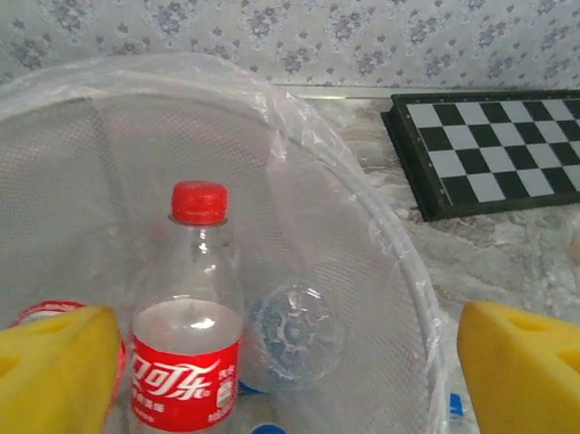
To centre the red cap at (199,201) in the photo, should the camera be panned right or left? -> left
To protect a centred gripper from the red-capped bottle at (189,311), on which side should a bumper pad go, right or left? -> left
If the image were cropped to keep only x < width / 2, would the part of the translucent frosted-plastic round bin at (58,161) be cut out? -> no
